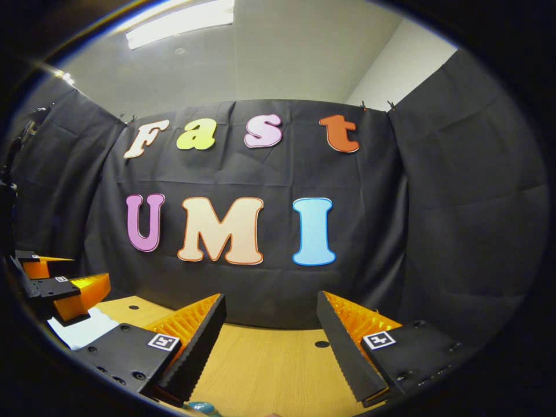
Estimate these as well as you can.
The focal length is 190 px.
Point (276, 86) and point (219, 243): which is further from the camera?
Point (276, 86)
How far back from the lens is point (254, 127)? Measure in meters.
Around 0.899m
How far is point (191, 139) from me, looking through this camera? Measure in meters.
Around 0.882m
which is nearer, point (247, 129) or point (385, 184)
Point (385, 184)
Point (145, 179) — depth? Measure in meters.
Around 0.798m
